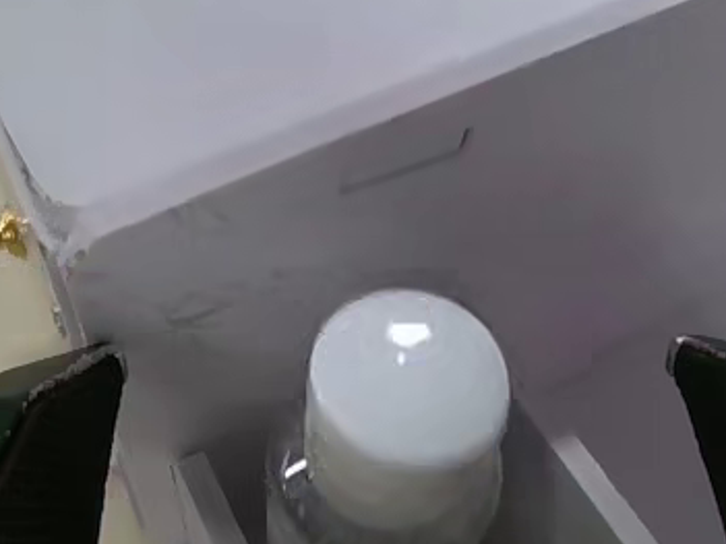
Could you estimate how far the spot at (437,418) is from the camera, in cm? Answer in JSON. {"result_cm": 8.4}
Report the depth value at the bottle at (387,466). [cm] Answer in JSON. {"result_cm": 8.2}
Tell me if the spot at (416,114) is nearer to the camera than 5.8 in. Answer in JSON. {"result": true}
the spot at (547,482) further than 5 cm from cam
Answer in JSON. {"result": true}
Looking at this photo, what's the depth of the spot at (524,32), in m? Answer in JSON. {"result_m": 0.108}
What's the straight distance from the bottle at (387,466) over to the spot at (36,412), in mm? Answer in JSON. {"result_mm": 35}
